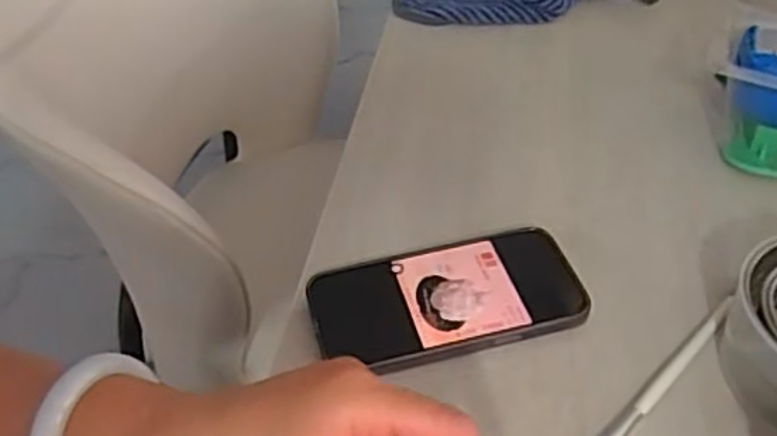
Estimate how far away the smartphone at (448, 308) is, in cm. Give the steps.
Edges: (313, 334), (573, 269)
Actual span across the view ≈ 16.1 cm
Apparent span = √((573 - 313)² + (334 - 269)²) = 268 px
Focal length ≈ 830 px
Distance from the camera = focal length × actual span / apparent span = 830 × 16.1 / 268 = 49.9 cm
